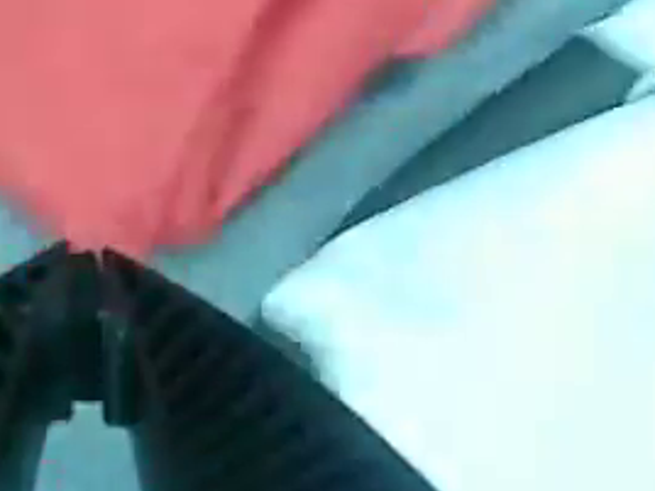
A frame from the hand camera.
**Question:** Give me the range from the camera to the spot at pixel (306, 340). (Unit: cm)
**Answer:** 19.5 cm

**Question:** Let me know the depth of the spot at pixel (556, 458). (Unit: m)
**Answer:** 0.223 m

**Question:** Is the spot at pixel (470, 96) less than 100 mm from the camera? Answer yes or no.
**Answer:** no

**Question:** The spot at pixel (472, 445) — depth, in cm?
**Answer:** 21.4 cm

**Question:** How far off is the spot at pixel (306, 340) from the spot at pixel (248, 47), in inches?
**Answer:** 2.1 in

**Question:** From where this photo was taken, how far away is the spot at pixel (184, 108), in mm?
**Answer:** 199 mm

